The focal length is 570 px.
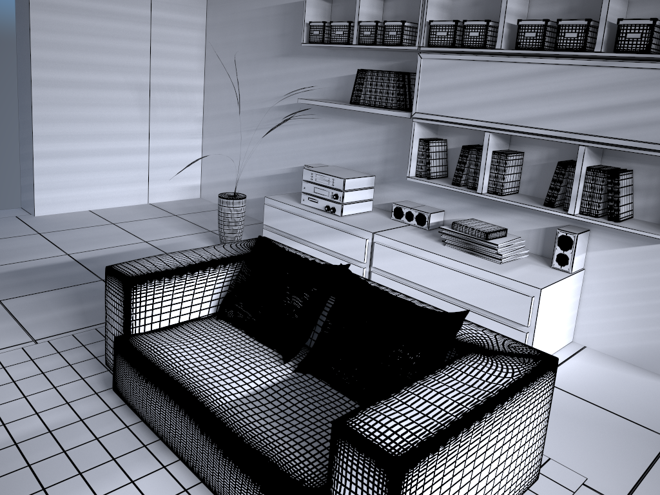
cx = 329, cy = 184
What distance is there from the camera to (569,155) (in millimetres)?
3258

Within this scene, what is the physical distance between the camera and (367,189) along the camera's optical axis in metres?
4.11

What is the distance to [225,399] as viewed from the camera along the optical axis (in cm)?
196

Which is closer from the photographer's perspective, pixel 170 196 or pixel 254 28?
pixel 254 28

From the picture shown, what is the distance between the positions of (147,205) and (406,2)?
3.24 m

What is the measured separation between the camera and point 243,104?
17.9 ft

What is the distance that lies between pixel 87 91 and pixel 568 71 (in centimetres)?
405

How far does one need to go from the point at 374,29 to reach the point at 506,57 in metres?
1.03

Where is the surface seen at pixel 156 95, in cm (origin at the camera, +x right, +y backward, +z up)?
(-170, -558, 87)

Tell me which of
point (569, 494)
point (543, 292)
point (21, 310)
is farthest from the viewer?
point (21, 310)

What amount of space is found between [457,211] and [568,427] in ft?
5.33

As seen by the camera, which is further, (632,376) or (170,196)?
(170,196)

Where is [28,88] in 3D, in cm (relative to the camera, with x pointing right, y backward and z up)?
(-256, -482, 81)

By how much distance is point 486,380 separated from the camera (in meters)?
1.75

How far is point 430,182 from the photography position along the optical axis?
3.63 meters

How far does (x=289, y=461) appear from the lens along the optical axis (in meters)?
1.67

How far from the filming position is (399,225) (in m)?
3.88

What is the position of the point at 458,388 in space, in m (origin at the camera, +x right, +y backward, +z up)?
(0.38, -1.70, -0.61)

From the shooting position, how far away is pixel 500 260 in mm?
3222

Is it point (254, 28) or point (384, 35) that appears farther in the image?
point (254, 28)

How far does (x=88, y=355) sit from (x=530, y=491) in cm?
205

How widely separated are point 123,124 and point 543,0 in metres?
3.86

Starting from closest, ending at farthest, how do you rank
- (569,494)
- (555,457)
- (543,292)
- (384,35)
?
(569,494) → (555,457) → (543,292) → (384,35)
